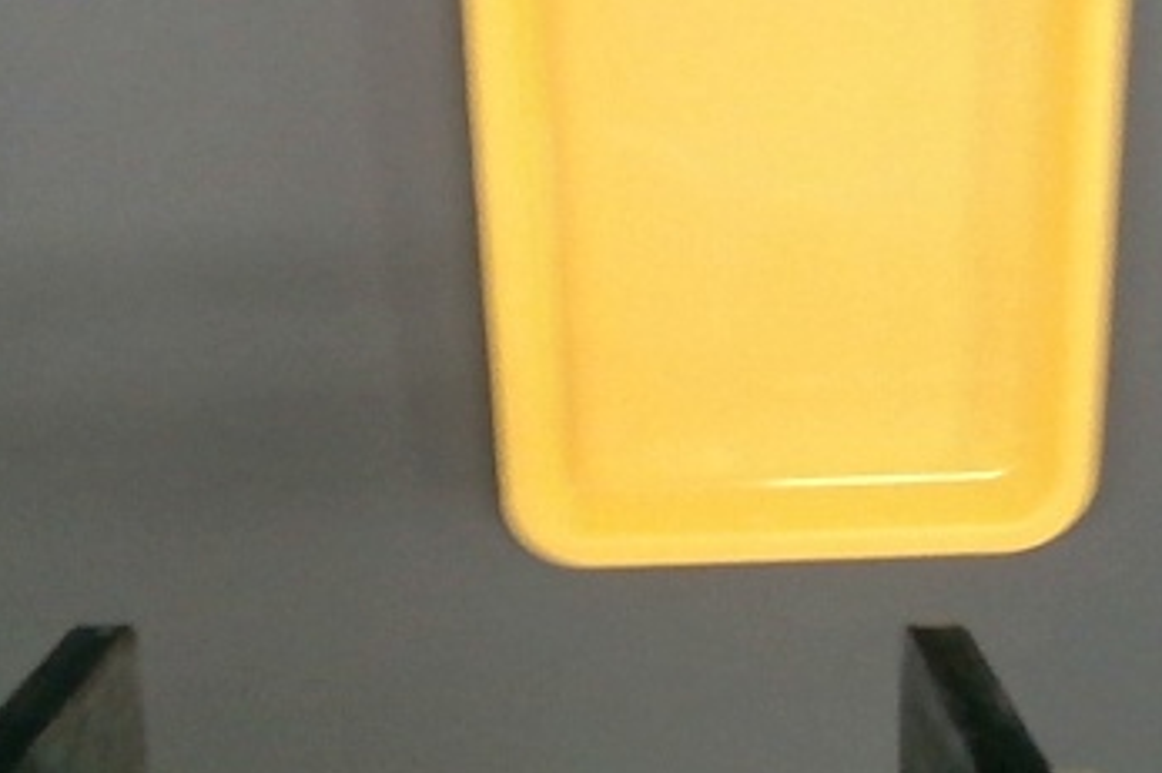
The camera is 0.56m above the table.
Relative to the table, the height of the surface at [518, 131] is 0.02m.
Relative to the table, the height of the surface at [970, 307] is 0.00m.
